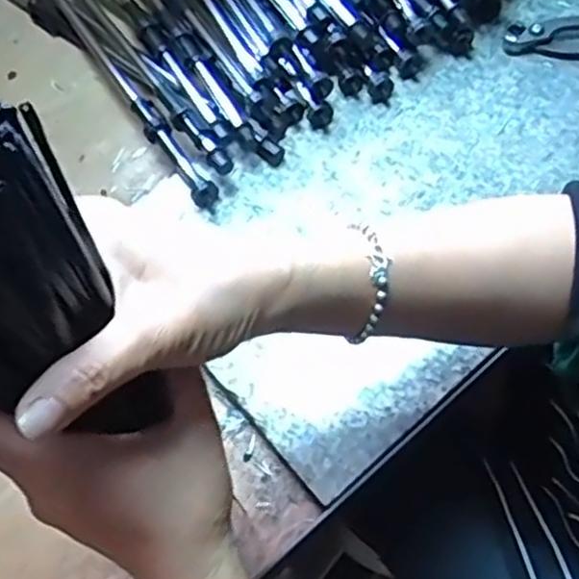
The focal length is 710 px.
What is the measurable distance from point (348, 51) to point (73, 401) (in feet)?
1.238

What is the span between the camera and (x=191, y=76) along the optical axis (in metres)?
0.558

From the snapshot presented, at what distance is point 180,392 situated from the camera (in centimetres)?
32.2

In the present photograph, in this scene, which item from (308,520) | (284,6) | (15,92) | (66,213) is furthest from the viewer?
(15,92)

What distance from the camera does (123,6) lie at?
620 millimetres

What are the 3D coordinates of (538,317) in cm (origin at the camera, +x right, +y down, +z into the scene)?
(12.2, 1.4, 34.0)

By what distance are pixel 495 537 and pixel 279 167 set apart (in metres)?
0.331

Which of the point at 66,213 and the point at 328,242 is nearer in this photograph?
the point at 66,213

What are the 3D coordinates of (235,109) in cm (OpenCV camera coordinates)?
(-3.9, -13.4, 53.1)

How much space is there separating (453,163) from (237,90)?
17.1 cm

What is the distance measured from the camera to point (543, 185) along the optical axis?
495 mm

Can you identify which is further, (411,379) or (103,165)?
(103,165)

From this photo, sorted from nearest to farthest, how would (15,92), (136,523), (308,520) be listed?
1. (136,523)
2. (308,520)
3. (15,92)

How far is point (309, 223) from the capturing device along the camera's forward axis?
0.510 metres

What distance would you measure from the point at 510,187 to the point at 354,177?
11.3 centimetres

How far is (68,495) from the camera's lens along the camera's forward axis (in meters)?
0.305

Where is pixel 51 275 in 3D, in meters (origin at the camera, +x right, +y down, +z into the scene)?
(-0.080, -0.005, 0.253)

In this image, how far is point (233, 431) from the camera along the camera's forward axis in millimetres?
482

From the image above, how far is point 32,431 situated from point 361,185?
32.4 cm

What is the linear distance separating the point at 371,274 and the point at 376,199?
0.204 meters

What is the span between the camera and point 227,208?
1.723ft

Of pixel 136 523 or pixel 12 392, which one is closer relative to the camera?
pixel 12 392

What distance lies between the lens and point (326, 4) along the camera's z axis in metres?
0.546
